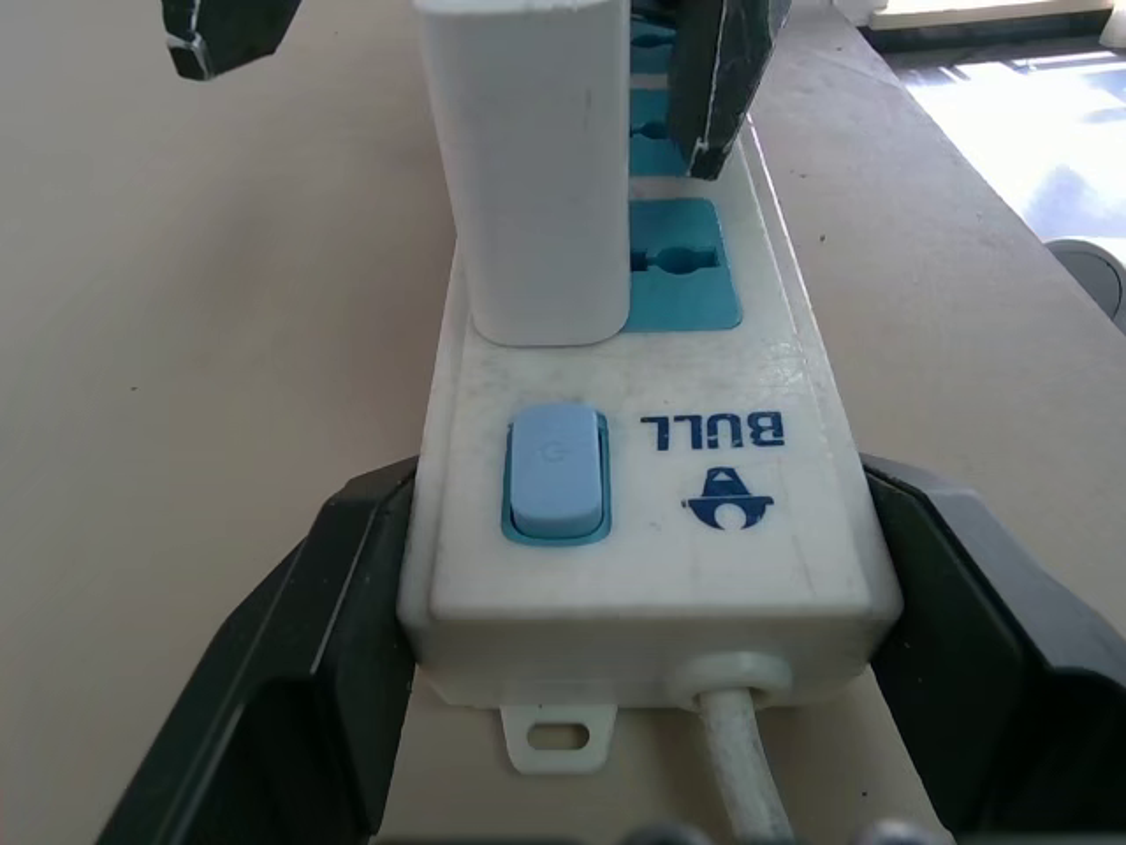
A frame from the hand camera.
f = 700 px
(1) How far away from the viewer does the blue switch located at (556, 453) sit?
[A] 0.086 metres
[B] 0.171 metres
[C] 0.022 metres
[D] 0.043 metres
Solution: A
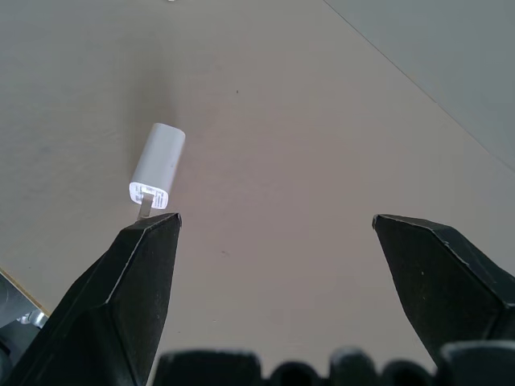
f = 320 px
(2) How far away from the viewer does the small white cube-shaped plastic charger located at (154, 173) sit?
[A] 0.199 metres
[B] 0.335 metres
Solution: A
